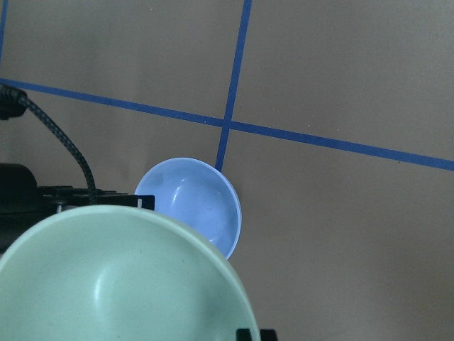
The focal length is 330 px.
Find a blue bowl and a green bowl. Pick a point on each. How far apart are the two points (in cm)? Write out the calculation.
Blue bowl: at (194, 195), depth ≈ 41.3 cm
Green bowl: at (100, 273), depth ≈ 18.9 cm
Offset in the image plane ≈ 4.2 cm
Depth offset = 41.3 - 18.9 = 22.4 cm
Total distance = √(offset in the image plane² + depth offset²) = √(4.2² + 22.4²) = 22.8 cm
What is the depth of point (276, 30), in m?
0.385
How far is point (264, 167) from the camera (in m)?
0.395
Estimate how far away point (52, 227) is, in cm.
16.2
